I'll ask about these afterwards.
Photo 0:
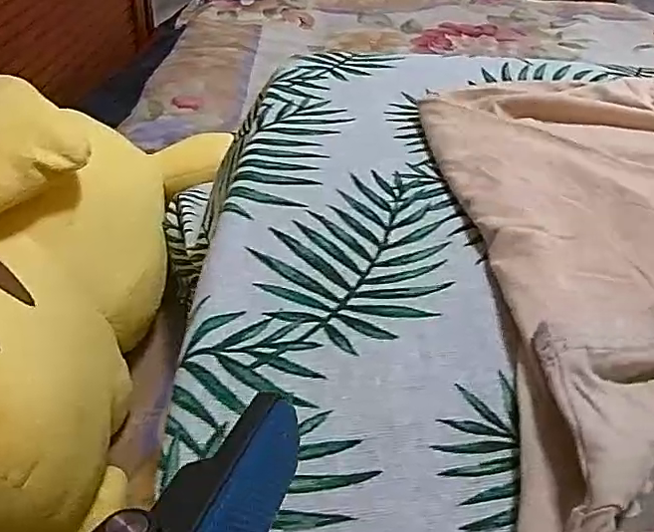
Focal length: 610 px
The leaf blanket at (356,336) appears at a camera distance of 20.8 cm.
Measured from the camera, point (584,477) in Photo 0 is 15.5 cm away.
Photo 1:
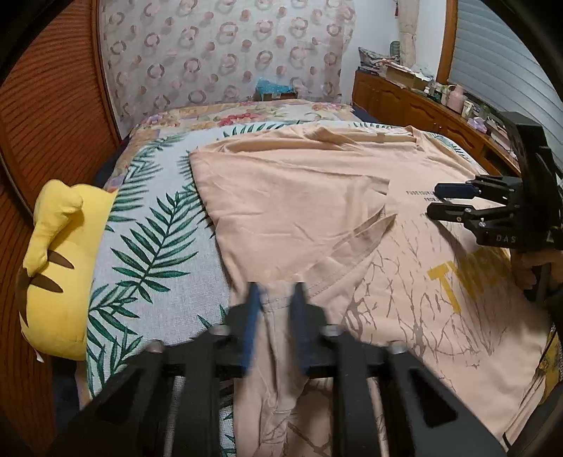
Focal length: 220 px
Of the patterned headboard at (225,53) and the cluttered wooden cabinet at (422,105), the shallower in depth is the cluttered wooden cabinet.
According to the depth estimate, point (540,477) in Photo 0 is 15.7 cm from the camera.
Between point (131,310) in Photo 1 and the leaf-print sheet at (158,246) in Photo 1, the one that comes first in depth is point (131,310) in Photo 1.
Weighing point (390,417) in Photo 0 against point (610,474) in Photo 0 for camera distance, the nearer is point (610,474) in Photo 0.
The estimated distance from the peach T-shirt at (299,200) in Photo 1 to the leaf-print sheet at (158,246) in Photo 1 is 11.9 cm.
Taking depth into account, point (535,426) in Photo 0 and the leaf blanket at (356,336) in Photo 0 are 6.7 cm apart.
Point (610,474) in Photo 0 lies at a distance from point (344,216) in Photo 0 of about 14.9 cm.
